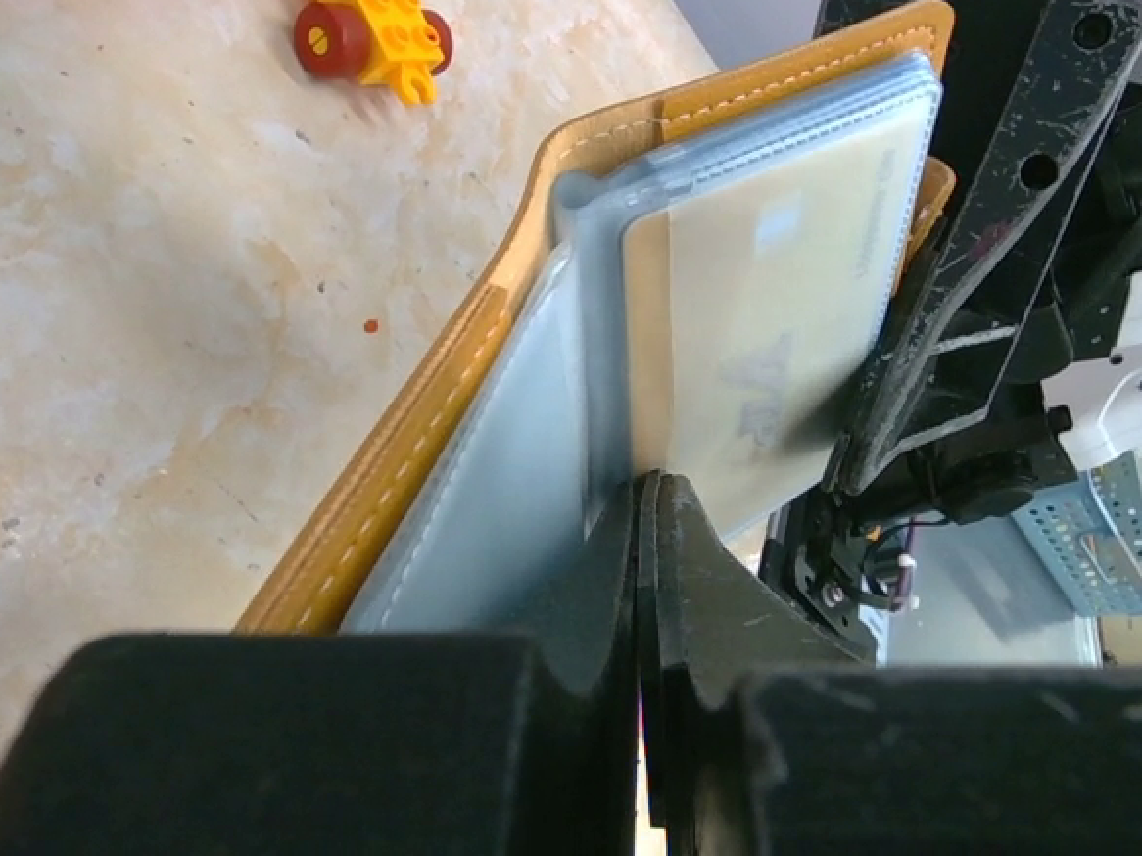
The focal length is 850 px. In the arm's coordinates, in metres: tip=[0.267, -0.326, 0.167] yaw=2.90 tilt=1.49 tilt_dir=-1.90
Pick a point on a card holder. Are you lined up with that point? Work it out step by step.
Card holder: pixel (302, 600)
Spot straight below the gripper: (251, 654)
Gap right in the picture ≈ -0.061 m (measured in the arm's xy plane; from this camera angle, the point appears right of the landing spot)
Gap up in the picture ≈ -0.036 m (measured in the arm's xy plane; from this camera angle, the point appears above the landing spot)
Picture right, in the arm's axes = (cos(yaw), sin(yaw)) = (cos(2.90), sin(2.90)) = (-0.971, 0.239)
Picture up, in the arm's axes = (-sin(yaw), cos(yaw)) = (-0.239, -0.971)
Move = gap right × picture right + gap up × picture up = -0.061 × (-0.971, 0.239) + (-0.036) × (-0.239, -0.971) = (0.068, 0.020) m
Goal = tip + move = (0.267, -0.326) + (0.068, 0.020) = (0.335, -0.306) m
Distance to move = √(0.068² + 0.020²) = 0.071 m
Lined up (within 0.02 m)? 0.071 ≥ 0.02, so no
